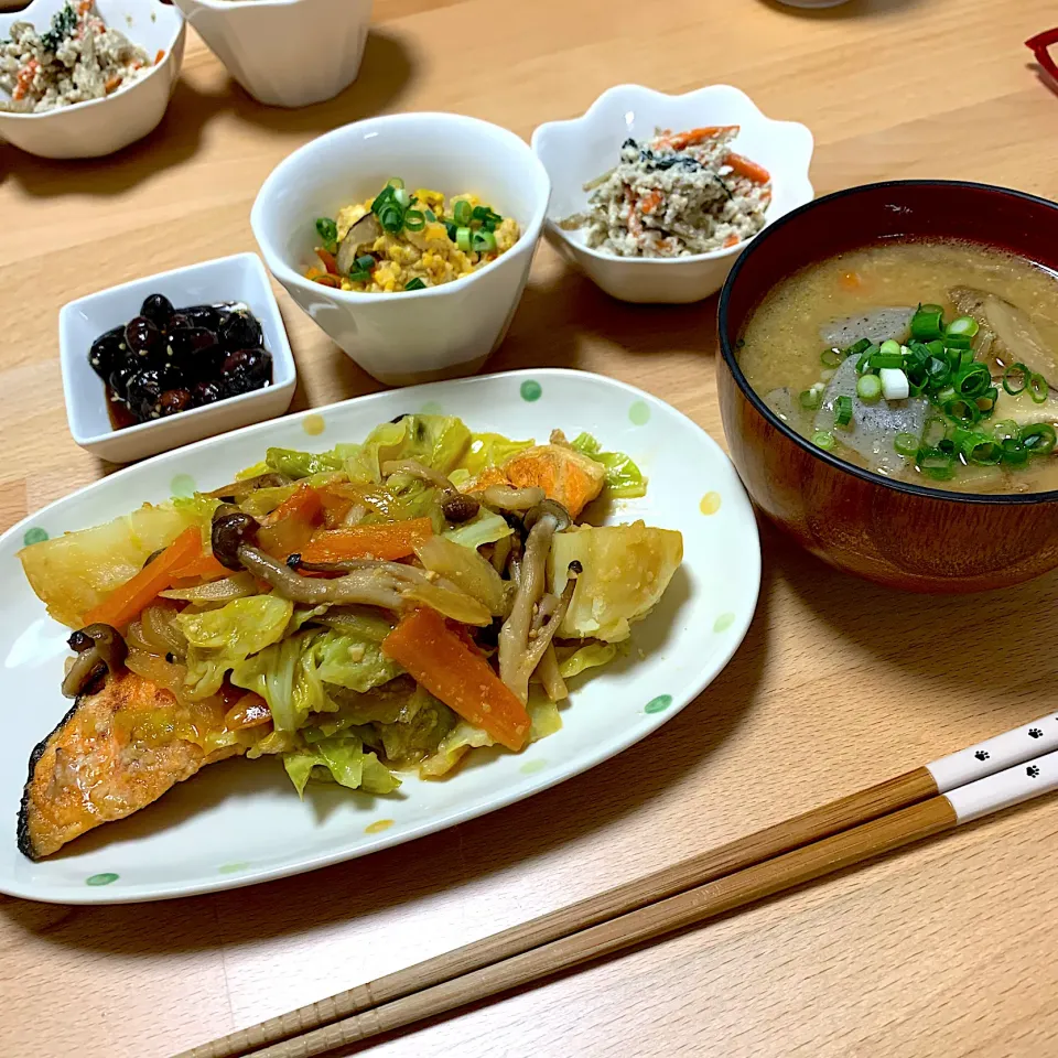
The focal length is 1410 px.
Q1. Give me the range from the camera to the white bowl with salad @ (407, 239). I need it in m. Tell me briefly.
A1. Roughly 0.479 metres from the viewpoint.

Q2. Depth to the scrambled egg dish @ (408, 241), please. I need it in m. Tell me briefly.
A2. Roughly 0.479 metres.

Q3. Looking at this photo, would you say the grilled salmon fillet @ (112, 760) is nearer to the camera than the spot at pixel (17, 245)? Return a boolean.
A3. True

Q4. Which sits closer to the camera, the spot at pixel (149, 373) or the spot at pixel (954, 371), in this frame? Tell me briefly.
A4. The spot at pixel (954, 371), I think.

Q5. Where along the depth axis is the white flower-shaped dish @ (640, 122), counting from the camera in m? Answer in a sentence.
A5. The depth is 0.536 metres.

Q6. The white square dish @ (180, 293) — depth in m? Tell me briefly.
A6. 0.506 metres, roughly.

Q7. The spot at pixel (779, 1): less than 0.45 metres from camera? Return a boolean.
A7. False

